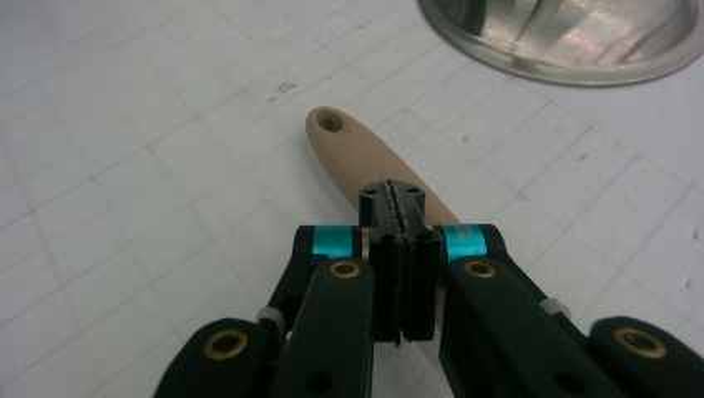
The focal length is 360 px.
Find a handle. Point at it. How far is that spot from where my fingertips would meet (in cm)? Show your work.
Where the fingertips would meet: pixel (380, 219), depth ~ 11.2 cm
Handle: pixel (361, 161), depth ~ 11.1 cm
Ahead = object depth - fingertip depth = 11.1 - 11.2 = -0.1 cm
Right of the fingertips ~ -0.6 cm
Down from the fingertips ~ -1.8 cm
Distance = sqrt(ahead**2 + right**2 + down**2) = sqrt((-0.1)**2 + (-0.6)**2 + (-1.8)**2) = 1.9 cm
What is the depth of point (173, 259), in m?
0.124
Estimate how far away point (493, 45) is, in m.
0.168
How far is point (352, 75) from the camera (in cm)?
16.8
